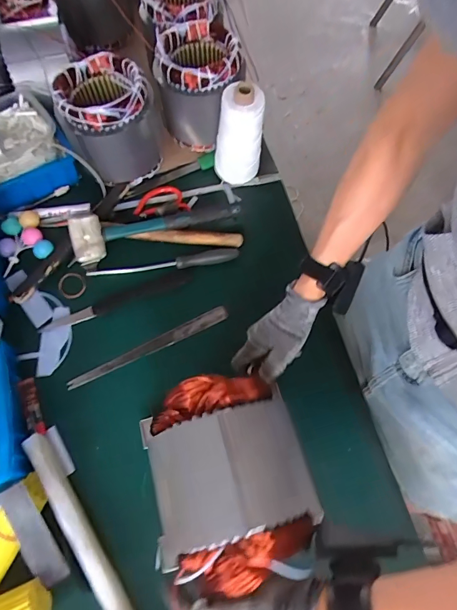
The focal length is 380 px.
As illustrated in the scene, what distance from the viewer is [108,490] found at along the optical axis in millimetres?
510

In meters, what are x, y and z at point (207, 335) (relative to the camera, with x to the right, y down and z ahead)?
(-0.032, 0.047, 0.590)

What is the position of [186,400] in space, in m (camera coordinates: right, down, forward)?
(-0.042, 0.096, 0.384)

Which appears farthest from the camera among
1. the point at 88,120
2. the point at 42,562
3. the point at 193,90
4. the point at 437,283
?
the point at 193,90

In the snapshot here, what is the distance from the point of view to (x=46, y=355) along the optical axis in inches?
22.48

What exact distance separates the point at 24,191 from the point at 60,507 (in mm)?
499

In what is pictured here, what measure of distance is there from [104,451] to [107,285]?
0.816 ft

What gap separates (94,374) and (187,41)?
58.4 cm

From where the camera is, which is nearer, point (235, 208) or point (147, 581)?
point (147, 581)

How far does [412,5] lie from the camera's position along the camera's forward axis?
2195 mm

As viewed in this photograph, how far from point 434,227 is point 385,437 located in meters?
0.38

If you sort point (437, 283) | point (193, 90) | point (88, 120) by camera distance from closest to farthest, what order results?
point (437, 283)
point (88, 120)
point (193, 90)

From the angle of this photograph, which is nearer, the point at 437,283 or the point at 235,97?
the point at 437,283

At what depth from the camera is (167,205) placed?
66.8cm

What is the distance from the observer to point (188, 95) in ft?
2.02

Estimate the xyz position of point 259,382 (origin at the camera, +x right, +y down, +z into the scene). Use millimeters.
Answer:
(32, 80, 395)

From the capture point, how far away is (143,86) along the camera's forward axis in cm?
58.0

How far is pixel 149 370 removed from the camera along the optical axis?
567mm

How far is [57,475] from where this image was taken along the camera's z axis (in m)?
0.50

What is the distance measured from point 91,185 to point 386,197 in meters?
0.49

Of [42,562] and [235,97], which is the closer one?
[42,562]

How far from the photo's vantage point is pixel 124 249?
2.065ft

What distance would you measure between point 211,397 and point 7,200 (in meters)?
0.52
